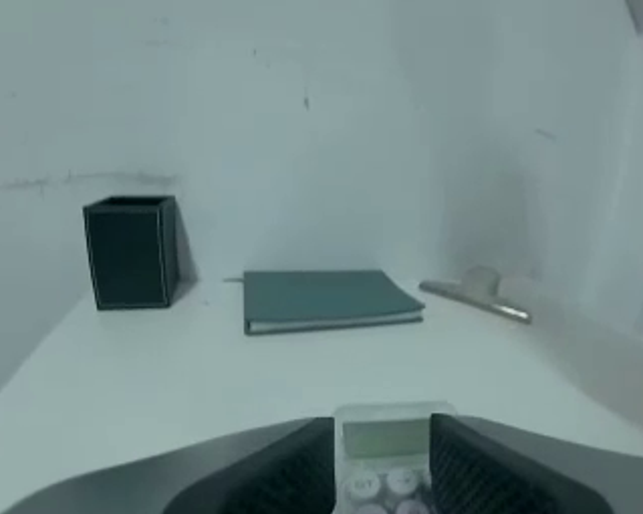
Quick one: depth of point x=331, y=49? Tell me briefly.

399 mm.

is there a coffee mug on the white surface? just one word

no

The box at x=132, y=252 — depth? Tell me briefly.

Approximately 338 mm.

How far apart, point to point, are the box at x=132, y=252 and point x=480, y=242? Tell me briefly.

It comes to 574 mm.

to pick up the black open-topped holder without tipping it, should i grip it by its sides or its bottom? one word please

sides

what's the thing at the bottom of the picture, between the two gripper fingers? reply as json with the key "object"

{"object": "calculator"}

